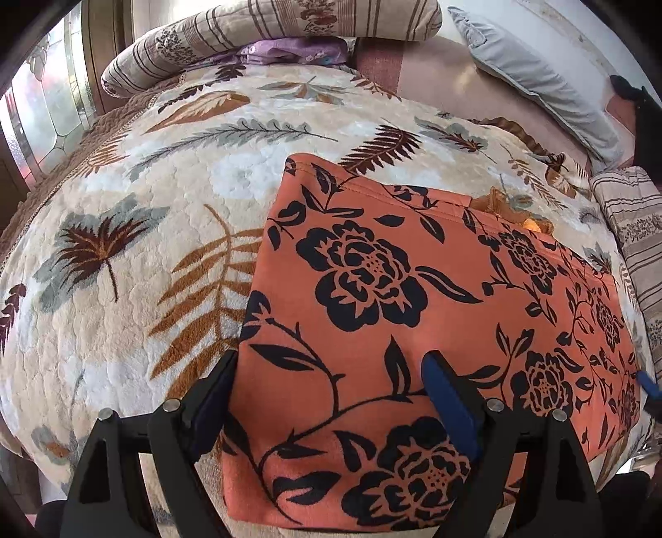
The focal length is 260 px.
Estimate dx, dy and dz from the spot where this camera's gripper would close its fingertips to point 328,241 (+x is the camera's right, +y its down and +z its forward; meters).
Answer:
(-0.001, -0.060, 0.019)

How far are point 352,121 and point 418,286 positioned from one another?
0.875ft

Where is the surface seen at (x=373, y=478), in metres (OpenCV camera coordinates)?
(0.019, 0.084, 0.085)

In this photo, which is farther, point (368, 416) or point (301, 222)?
point (301, 222)

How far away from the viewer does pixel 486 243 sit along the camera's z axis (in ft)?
0.596

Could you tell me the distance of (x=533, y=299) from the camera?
0.155 meters

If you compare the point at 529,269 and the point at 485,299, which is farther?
the point at 529,269

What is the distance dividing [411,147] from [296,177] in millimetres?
204

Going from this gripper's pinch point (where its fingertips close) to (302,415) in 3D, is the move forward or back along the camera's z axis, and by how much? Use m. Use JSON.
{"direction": "back", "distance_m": 0.037}

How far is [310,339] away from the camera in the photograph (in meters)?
0.113

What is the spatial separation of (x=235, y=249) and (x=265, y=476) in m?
0.138

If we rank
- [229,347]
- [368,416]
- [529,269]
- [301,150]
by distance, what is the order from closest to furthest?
[368,416] → [229,347] → [529,269] → [301,150]

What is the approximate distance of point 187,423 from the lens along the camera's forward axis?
63mm

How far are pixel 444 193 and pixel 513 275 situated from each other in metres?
0.102

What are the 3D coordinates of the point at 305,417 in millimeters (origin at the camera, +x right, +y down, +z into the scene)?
(-10, 55, 94)

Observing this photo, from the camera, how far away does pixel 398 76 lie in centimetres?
39.4

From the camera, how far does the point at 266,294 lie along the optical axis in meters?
0.119

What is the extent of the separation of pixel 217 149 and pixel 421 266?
0.773ft

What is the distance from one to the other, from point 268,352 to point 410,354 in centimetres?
6.9

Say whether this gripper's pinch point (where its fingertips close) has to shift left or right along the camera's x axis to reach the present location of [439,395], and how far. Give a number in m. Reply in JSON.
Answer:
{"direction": "right", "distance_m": 0.045}

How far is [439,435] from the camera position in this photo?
0.318ft

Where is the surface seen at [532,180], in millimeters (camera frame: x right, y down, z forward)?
(378, -193, 332)

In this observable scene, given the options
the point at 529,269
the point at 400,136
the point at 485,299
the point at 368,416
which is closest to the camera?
the point at 368,416

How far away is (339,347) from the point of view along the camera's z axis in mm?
114

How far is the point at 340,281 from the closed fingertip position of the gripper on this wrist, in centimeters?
3.7

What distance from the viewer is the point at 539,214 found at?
276 millimetres

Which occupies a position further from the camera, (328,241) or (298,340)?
(328,241)
